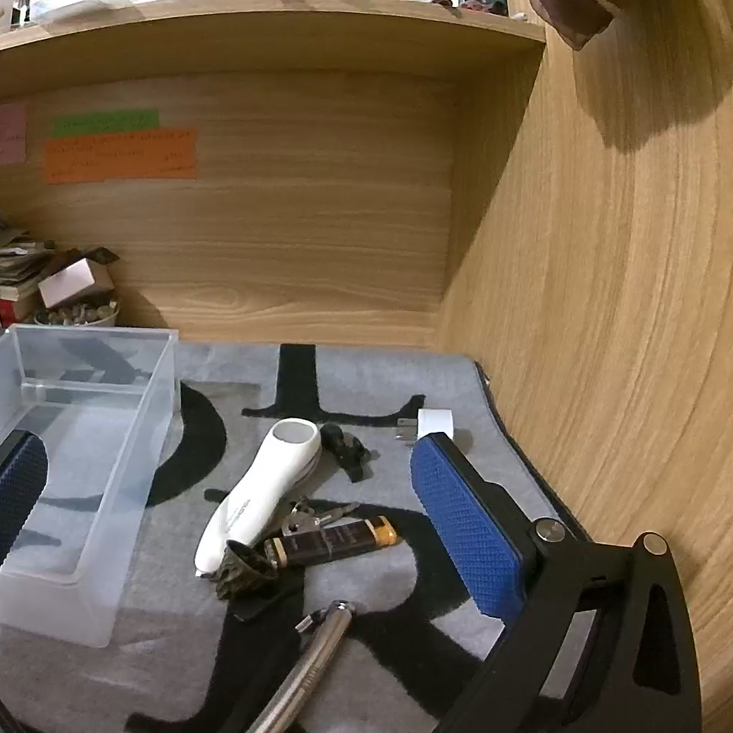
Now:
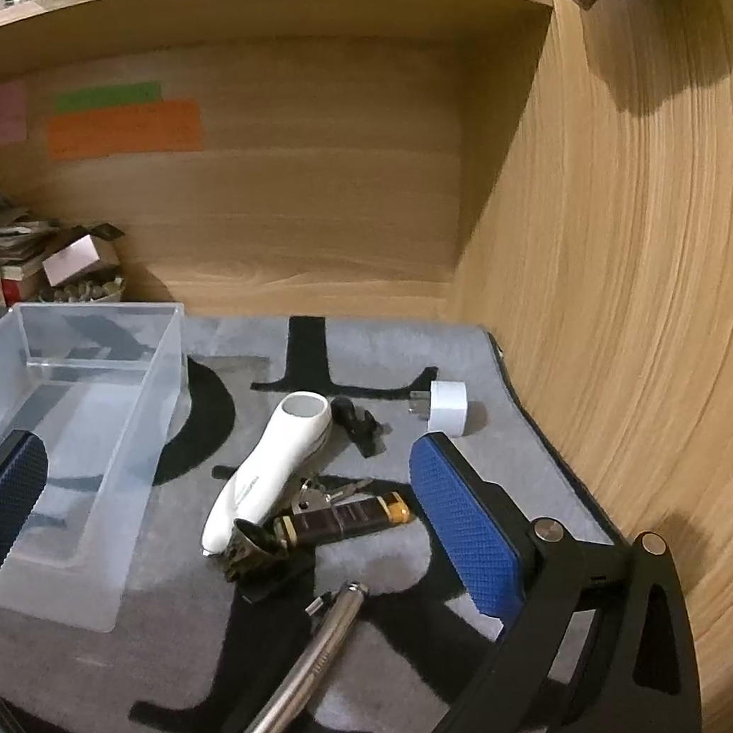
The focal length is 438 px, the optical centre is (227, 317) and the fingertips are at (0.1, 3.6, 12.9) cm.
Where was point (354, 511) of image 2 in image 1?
[342, 533]
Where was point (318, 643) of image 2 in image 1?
[308, 659]
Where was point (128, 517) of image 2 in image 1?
[122, 537]
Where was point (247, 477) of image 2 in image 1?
[238, 500]
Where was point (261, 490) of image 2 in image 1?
[252, 513]
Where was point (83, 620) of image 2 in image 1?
[77, 636]
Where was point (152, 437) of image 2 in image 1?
[145, 460]
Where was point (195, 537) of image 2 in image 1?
[187, 558]
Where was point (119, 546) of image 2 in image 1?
[113, 564]
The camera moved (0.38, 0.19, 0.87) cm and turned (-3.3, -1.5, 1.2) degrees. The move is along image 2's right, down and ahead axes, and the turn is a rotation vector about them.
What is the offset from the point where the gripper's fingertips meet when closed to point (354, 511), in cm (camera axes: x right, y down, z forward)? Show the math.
In image 1: (342, 533)
Lens distortion: too large to triangulate
Estimated depth ≈ 23.1 cm
Right of the camera ≈ 7.4 cm
Down from the camera ≈ 11.3 cm
Offset = (right, down, depth) − fingertips = (7.4, 11.3, 23.1) − (0.1, 3.6, 12.9) = (7.3, 7.7, 10.2) cm
Between the fingers? no
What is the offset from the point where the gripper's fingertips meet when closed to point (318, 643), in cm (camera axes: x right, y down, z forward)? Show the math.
In image 1: (308, 659)
Lens distortion: too large to triangulate
Estimated depth ≈ 15.9 cm
Right of the camera ≈ 4.2 cm
Down from the camera ≈ 15.2 cm
Offset = (right, down, depth) − fingertips = (4.2, 15.2, 15.9) − (0.1, 3.6, 12.9) = (4.1, 11.6, 3.0) cm
Between the fingers? no
